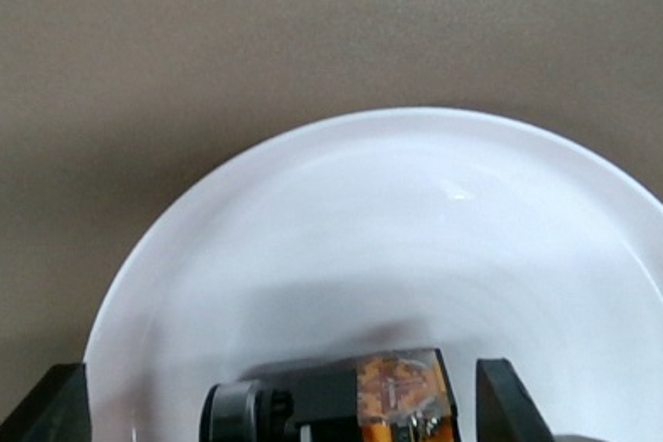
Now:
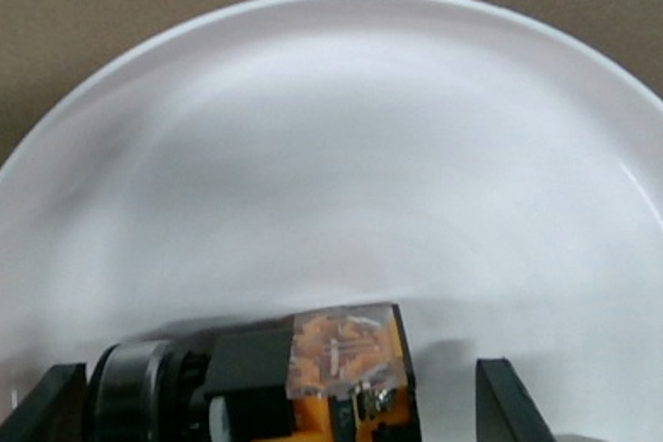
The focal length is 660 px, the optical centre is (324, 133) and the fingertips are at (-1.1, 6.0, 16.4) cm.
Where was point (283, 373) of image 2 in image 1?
[353, 406]
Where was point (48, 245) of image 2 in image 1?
[163, 305]
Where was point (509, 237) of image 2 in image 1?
[525, 289]
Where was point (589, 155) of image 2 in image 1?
[586, 222]
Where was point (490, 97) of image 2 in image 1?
[506, 180]
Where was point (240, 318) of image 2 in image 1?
[315, 361]
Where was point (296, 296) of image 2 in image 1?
[358, 342]
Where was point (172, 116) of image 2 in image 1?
[257, 202]
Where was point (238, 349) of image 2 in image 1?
[316, 387]
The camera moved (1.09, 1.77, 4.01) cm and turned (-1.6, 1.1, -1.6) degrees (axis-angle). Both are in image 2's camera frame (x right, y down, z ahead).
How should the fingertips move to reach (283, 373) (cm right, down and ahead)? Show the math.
In image 1: (353, 406)
Lens distortion: small
Without the rotation = (353, 406) rotated by (1.6, -1.1, 1.6) degrees = (333, 385)
Shift in x = 333 - 283 = 50 px
Pixels from centre = 333 - 324 = 9 px
Depth = (focal length * move right - pixels from centre * move ahead) / shift = (660 * 1.09 - 9 * 4.01) / 50 = (719.4 - 36.09) / 50 = 683.31 / 50 = 13.7 cm
Right of the camera = (x - centre x) * depth / focal length = (283 - 324) * 13.7 / 660 = -0.9 cm
Down from the camera = (y - centre y) * depth / focal length = (373 - 133) * 13.7 / 660 = 5.0 cm
Offset = (right, down, depth) - fingertips = (-0.9, 5.0, 13.7) - (-1.1, 6.0, 16.4) = (0.2, -1.0, -2.7) cm
If I closed now, would that point be between the fingertips? maybe
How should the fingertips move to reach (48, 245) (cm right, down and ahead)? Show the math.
In image 1: (163, 305)
Lens distortion: small
Without the rotation = (163, 305) rotated by (1.6, -1.1, 1.6) degrees = (146, 282)
Shift in x = 146 - 48 = 98 px
Pixels from centre = 146 - 324 = -178 px
Depth = (focal length * move right - pixels from centre * move ahead) / shift = (660 * 1.09 - (-178) * 4.01) / 98 = (719.4 - (-713.78)) / 98 = 1433.18 / 98 = 14.6 cm
Right of the camera = (x - centre x) * depth / focal length = (48 - 324) * 14.6 / 660 = -6.1 cm
Down from the camera = (y - centre y) * depth / focal length = (245 - 133) * 14.6 / 660 = 2.5 cm
Offset = (right, down, depth) - fingertips = (-6.1, 2.5, 14.6) - (-1.1, 6.0, 16.4) = (-5.0, -3.5, -1.8) cm
If I closed now, would that point be between the fingertips? no
